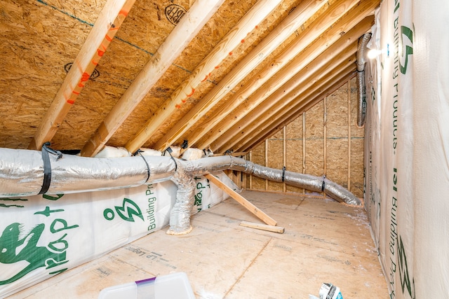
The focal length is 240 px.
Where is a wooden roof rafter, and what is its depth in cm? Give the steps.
Pixel: (290, 75)
Opposite edges: (196, 145), (372, 1)
Apparent span = √((372 − 196)² + (145 − 1)²) = 227 px
Actual span ≈ 242.4 cm
Distance = focal length × actual span ÷ apparent span = 240 × 242.4 ÷ 227 = 256.3 cm
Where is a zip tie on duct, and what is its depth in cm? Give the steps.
Pixel: (48, 166)
Opposite edges: (43, 193), (49, 142)
Apparent span = √((49 − 43)² + (193 − 142)²) = 51 px
Actual span ≈ 36.6 cm
Distance = focal length × actual span ÷ apparent span = 240 × 36.6 ÷ 51 = 172.2 cm
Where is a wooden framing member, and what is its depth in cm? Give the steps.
Pixel: (291, 82)
Opposite edges: (200, 145), (372, 17)
Apparent span = √((372 − 200)² + (145 − 17)²) = 214 px
Actual span ≈ 242.0 cm
Distance = focal length × actual span ÷ apparent span = 240 × 242.0 ÷ 214 = 271.4 cm
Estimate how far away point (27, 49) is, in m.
1.446
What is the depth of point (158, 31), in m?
1.634
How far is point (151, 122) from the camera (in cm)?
224.1
